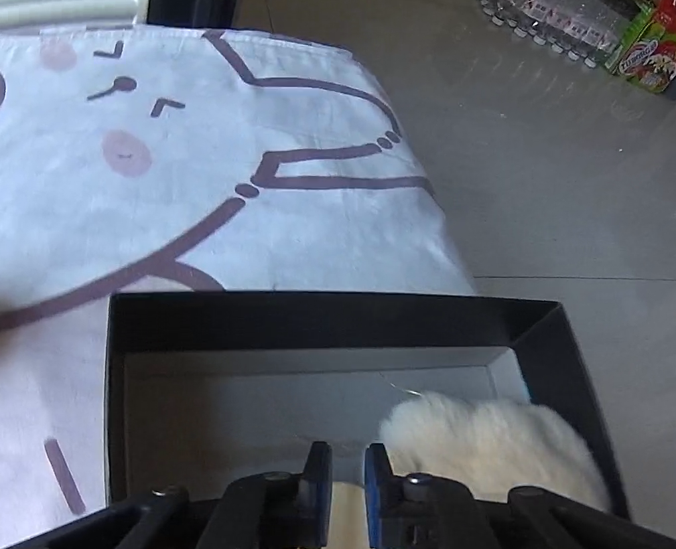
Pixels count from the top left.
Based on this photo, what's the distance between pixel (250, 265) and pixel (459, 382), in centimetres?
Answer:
12.8cm.
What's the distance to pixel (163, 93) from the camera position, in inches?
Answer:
13.1in.
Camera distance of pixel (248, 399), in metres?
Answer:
0.219m.
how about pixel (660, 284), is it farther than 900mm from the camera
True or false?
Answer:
False.
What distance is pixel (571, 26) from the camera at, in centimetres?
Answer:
108.6cm.
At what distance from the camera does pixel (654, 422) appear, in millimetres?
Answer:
525mm.
